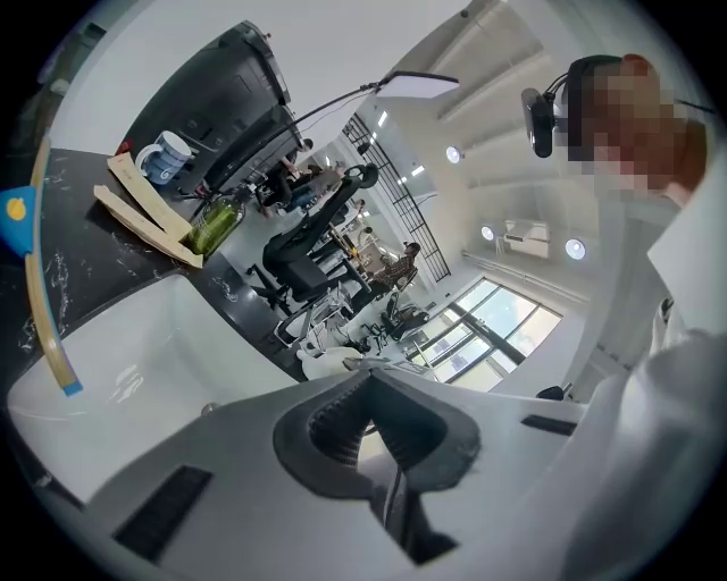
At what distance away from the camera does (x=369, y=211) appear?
5.22 meters

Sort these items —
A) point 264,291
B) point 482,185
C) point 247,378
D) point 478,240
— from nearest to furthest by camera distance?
point 247,378
point 264,291
point 482,185
point 478,240

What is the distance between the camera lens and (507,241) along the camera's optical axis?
4113 mm

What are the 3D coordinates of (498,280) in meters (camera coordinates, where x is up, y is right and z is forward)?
(0.211, 4.230, 4.740)

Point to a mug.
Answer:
[167, 157]

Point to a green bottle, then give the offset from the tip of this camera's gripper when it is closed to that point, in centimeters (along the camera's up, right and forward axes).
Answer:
(211, 227), offset (15.9, -27.9, 12.4)

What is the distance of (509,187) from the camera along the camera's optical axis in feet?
11.45

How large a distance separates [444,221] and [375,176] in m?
5.49

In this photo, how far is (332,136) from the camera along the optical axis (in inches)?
106.00

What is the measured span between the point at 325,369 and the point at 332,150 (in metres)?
5.79

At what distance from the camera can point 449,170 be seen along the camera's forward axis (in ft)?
14.59

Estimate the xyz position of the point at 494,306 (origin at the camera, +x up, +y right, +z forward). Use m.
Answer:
(-0.588, 3.849, 4.451)

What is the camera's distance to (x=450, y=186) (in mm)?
4745

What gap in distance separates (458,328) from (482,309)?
38.53 inches

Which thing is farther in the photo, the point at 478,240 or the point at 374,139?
the point at 478,240

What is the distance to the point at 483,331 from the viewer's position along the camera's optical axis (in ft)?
13.63

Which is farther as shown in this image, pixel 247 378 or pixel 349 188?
pixel 349 188

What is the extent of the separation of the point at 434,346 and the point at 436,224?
399.4 cm

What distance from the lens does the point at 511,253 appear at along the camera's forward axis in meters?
4.52
